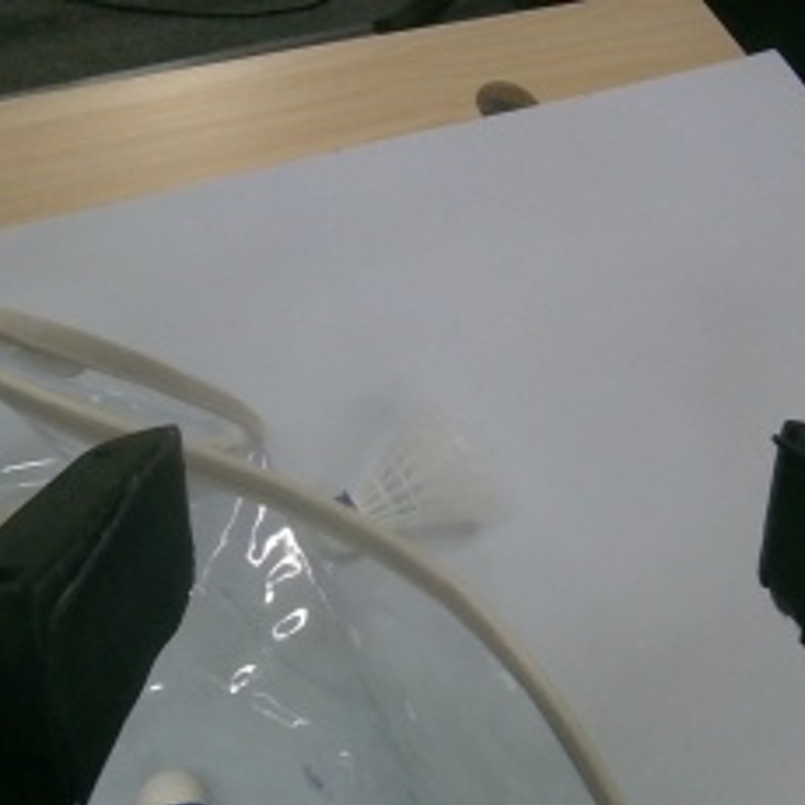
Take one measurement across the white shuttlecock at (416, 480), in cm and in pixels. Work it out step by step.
Physical size ≈ 5.6 cm
Edge pixels: (384, 451), (467, 526)
Size in the image = √((467 - 384)² + (526 - 451)²) = 112 px
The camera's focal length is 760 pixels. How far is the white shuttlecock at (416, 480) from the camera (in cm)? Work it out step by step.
Distance = focal length × physical size / size in the image = 760 × 5.6 / 112 = 38.0 cm
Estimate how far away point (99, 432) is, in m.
0.166
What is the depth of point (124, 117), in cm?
44.9
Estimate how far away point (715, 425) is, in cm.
44.5
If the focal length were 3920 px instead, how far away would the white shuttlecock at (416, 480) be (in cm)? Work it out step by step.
Distance = focal length × physical size / size in the image = 3920 × 5.6 / 112 = 196.0 cm
